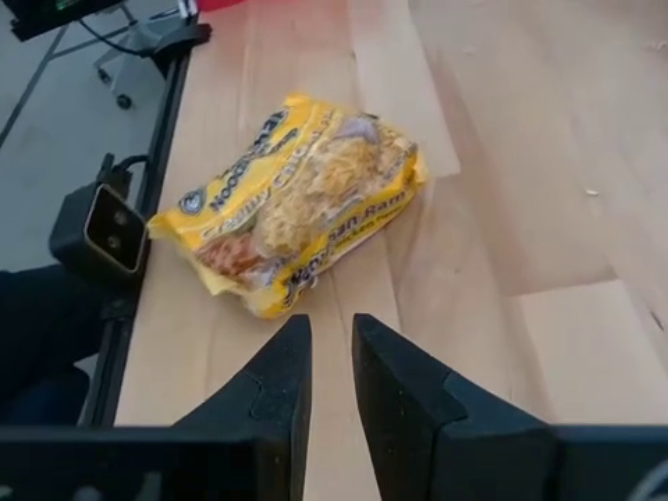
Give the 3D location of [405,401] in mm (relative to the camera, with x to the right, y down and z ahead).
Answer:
(11, 24, 73)

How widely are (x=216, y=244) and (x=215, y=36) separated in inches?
11.14

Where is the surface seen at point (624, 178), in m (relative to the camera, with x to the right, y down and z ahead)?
(0.136, -0.034, 0.225)

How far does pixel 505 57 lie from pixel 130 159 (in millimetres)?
259

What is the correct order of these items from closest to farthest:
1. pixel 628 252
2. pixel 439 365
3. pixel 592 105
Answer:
pixel 439 365 → pixel 628 252 → pixel 592 105

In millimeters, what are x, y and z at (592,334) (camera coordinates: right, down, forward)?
(102, 34, 189)

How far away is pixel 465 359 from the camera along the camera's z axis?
0.641 feet

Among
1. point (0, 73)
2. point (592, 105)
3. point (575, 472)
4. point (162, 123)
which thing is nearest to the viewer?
point (575, 472)

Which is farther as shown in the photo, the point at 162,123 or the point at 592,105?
the point at 162,123

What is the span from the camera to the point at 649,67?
260 millimetres

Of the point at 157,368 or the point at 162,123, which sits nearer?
the point at 157,368

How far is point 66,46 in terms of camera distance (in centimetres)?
266.3

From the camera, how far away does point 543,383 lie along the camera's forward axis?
183 mm

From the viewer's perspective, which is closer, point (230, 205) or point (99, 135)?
point (230, 205)

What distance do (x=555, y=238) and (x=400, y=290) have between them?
74 millimetres

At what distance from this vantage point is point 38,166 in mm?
1946

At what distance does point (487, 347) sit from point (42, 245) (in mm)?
1829

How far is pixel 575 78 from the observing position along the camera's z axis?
270mm

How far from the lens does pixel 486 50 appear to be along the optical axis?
0.304m

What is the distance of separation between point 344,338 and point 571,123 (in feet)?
0.549

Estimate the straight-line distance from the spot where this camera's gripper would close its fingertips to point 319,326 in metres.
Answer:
0.113

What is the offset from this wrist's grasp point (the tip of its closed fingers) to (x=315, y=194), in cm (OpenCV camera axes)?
(-1.0, -4.6, 10.7)

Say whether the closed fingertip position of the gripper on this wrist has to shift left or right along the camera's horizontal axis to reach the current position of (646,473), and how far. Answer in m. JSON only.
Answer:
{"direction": "right", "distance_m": 0.025}

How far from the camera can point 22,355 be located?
597mm

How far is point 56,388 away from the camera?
1.986ft

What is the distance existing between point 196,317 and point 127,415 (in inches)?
2.36

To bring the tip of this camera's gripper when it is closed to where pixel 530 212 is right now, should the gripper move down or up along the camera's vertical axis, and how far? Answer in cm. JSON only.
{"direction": "up", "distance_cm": 3.8}
